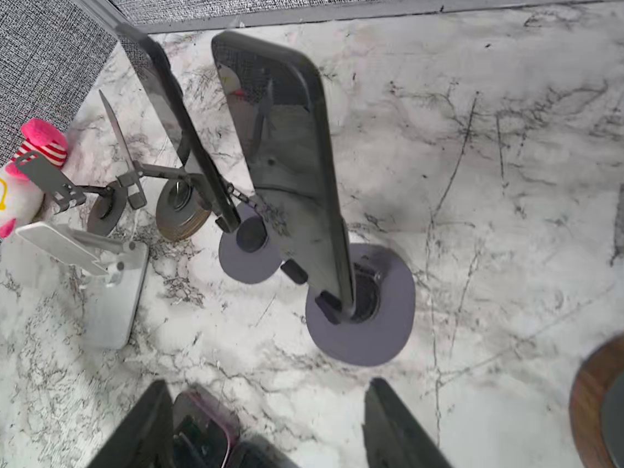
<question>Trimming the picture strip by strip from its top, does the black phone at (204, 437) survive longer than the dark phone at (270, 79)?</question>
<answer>Yes.</answer>
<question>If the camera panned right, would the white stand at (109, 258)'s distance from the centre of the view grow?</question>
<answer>Yes.</answer>
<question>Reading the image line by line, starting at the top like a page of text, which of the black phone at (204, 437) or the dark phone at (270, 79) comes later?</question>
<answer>The black phone.</answer>
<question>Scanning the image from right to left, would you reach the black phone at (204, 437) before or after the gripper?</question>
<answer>After.</answer>
